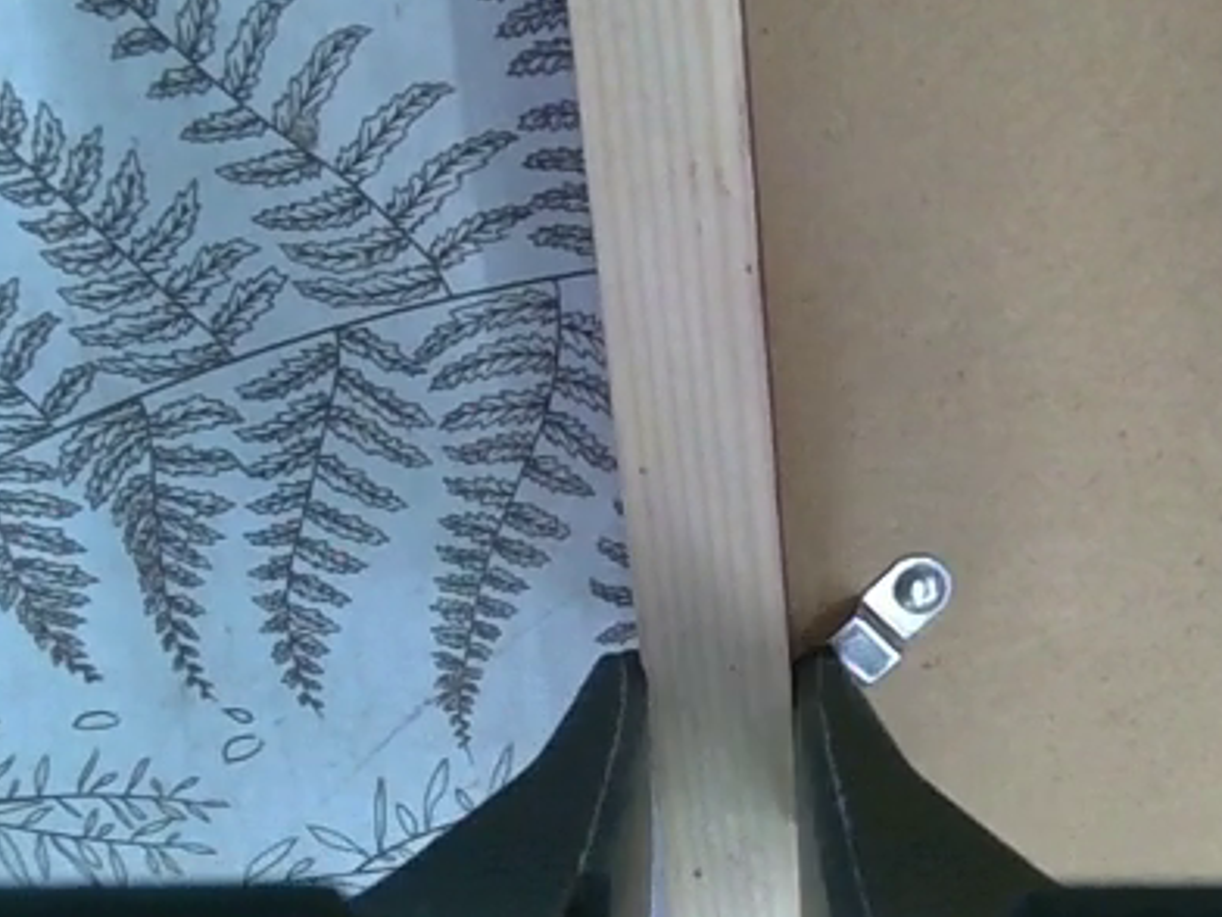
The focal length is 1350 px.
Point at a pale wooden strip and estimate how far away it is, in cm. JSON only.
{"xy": [690, 410], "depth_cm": 13.0}
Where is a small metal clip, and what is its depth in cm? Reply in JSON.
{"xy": [911, 591], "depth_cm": 15.7}
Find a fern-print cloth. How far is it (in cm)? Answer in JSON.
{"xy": [29, 519], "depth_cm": 14.9}
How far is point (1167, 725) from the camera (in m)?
0.166
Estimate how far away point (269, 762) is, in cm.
16.0
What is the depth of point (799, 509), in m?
0.153
